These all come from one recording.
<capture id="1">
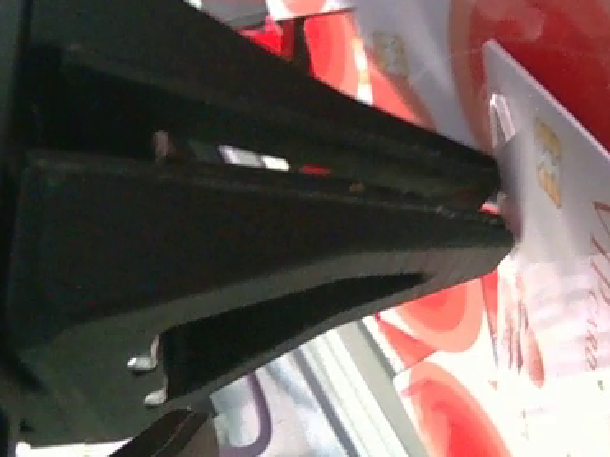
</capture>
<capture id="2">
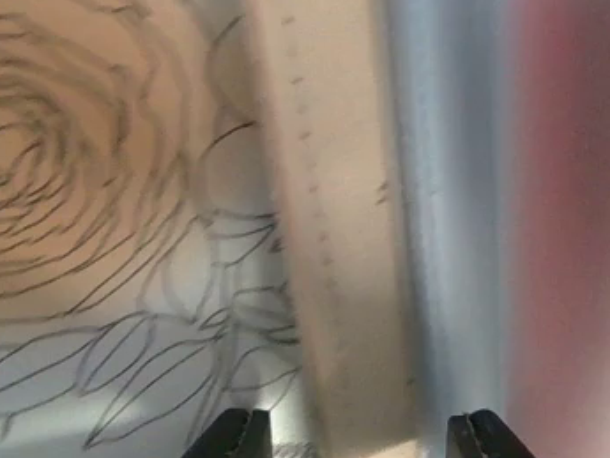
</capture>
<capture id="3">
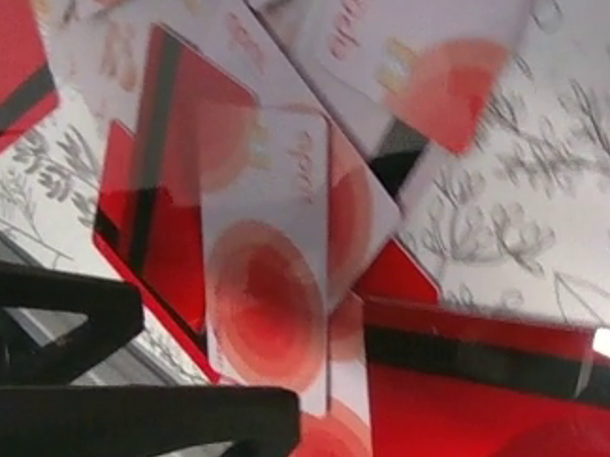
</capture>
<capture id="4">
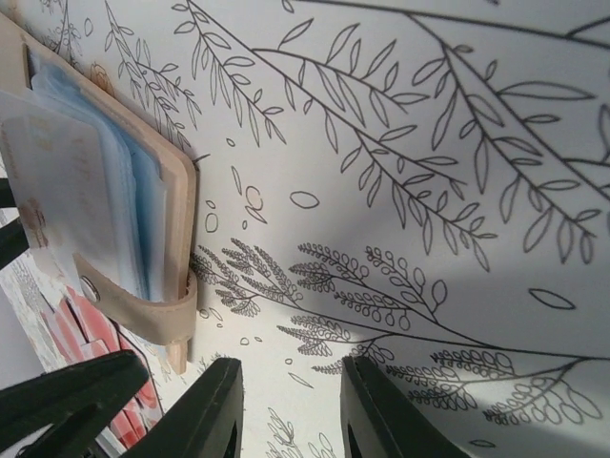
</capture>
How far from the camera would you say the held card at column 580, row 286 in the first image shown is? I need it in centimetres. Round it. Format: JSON {"estimate_cm": 11}
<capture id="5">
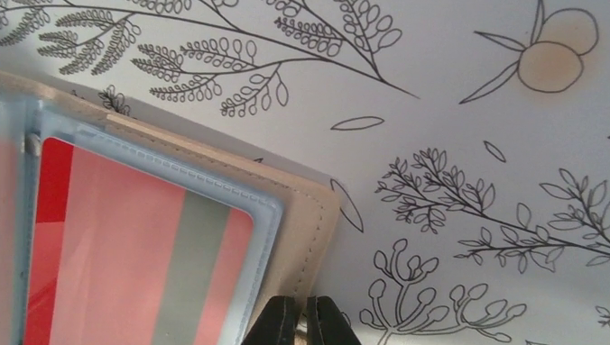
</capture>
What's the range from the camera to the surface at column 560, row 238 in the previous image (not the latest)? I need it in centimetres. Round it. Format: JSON {"estimate_cm": 6}
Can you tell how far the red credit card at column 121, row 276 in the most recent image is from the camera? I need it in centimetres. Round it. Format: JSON {"estimate_cm": 9}
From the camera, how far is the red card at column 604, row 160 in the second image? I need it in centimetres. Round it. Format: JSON {"estimate_cm": 9}
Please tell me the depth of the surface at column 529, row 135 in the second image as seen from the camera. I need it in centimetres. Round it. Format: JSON {"estimate_cm": 9}
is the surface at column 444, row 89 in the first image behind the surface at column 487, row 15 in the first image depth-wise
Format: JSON {"estimate": true}
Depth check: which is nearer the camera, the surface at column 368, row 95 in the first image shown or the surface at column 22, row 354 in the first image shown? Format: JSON {"estimate": "surface at column 22, row 354 in the first image shown"}
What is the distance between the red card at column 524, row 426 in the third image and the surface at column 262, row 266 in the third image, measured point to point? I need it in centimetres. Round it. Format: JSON {"estimate_cm": 9}
